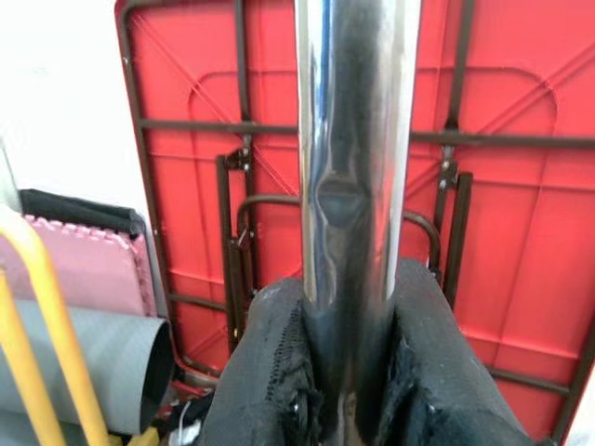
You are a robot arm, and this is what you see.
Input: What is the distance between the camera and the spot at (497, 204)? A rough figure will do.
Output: Approx. 23 in.
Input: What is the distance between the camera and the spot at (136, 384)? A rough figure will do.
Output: Approx. 33 in.
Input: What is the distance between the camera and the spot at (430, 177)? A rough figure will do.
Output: Approx. 24 in.
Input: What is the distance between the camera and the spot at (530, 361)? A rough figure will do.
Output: Approx. 26 in.
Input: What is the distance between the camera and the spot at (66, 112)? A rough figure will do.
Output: Approx. 37 in.
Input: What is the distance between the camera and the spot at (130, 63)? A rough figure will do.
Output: Approx. 29 in.
